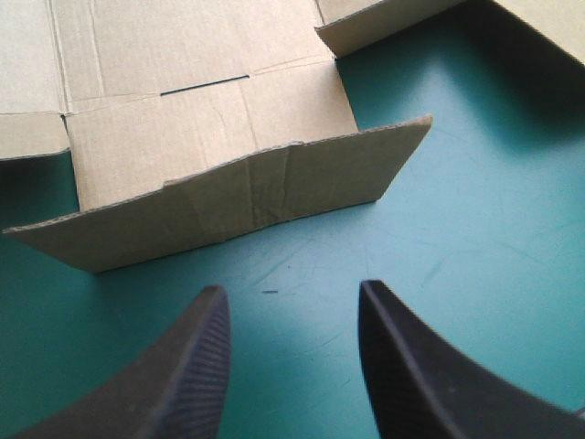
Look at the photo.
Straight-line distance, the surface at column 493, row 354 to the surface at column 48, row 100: 311 millimetres.
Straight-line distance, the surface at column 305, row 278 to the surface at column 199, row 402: 183 millimetres.
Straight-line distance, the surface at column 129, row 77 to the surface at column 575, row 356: 324 millimetres.
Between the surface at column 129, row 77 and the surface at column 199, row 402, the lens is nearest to the surface at column 199, row 402.
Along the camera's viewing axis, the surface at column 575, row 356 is 267 millimetres out.
